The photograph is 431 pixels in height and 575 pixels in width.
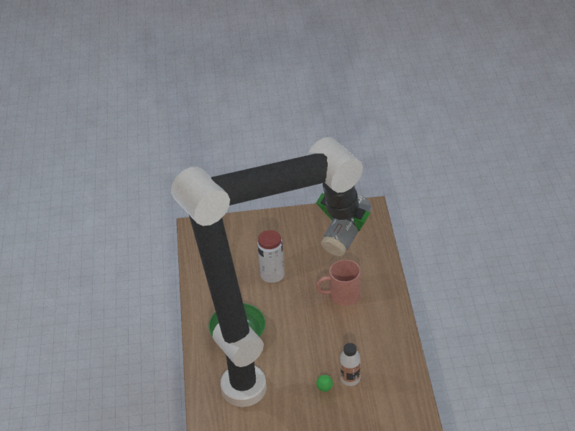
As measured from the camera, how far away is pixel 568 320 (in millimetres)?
3690

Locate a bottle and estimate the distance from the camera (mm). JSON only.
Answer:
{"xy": [350, 365], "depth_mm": 2612}

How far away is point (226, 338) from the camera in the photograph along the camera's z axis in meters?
2.500

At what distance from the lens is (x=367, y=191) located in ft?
13.728

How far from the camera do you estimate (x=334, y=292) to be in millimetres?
2834

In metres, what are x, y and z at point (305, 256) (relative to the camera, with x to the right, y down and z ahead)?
(0.047, 0.110, 2.982)

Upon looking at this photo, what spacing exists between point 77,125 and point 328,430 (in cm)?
235.5

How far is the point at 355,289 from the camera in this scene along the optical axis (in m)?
2.820

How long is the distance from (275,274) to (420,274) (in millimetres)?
1095

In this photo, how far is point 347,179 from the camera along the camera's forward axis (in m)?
2.305

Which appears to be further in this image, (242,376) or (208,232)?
(242,376)

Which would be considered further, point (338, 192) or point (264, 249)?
point (264, 249)

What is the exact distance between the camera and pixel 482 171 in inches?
166.69

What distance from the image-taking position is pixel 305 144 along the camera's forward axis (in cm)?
439.5

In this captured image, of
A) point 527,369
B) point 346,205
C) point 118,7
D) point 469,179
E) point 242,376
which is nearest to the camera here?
point 346,205

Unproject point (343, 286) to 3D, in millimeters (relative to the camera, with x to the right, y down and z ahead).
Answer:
(142, 180, 2802)

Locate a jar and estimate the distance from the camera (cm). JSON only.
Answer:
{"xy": [271, 256], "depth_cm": 284.4}

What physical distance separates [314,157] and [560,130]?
234.3cm

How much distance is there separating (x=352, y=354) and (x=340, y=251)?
0.264m
